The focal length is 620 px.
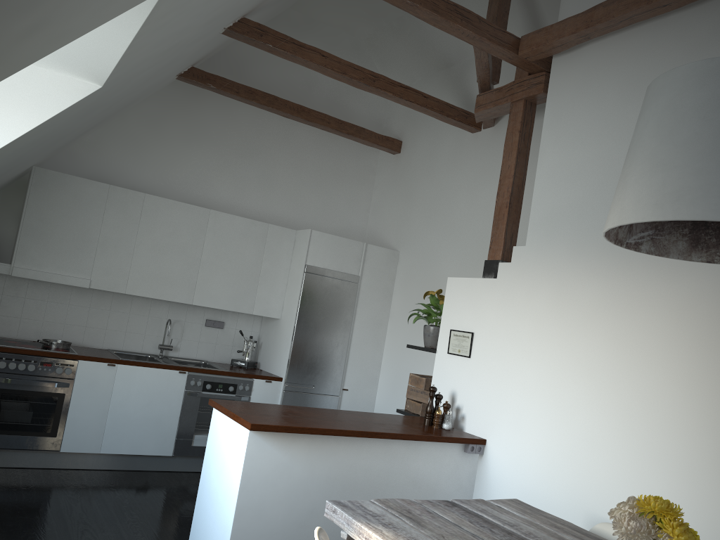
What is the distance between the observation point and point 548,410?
3751mm

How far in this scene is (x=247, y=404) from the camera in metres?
3.91

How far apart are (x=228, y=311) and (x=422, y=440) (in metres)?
3.14

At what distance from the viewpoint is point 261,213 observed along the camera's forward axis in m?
6.58

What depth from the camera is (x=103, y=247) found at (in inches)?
211

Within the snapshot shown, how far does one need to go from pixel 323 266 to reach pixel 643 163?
4392 millimetres

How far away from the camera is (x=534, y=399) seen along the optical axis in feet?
12.7

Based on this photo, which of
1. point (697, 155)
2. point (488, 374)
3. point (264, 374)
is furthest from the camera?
point (264, 374)

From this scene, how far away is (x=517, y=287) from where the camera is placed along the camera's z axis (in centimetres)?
415

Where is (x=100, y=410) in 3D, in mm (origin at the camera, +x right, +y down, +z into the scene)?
(-2118, 1149, 5083)

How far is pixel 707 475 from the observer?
2901mm

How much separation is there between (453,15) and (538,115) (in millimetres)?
1598

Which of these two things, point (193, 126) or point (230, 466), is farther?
point (193, 126)

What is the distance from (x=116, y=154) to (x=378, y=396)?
137 inches

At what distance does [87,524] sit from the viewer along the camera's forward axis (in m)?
3.95

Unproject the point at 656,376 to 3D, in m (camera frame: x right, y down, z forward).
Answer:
(1.52, 0.55, 3.21)

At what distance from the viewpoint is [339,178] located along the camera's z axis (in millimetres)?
7066

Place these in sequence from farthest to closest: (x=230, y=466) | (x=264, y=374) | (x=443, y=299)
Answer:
(x=264, y=374)
(x=443, y=299)
(x=230, y=466)

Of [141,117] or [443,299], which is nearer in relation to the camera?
[443,299]

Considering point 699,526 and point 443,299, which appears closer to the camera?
point 699,526

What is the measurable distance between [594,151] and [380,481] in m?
2.39

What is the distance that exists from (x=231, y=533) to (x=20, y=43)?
8.41 ft

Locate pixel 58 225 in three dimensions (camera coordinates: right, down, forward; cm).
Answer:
(-250, -37, 517)
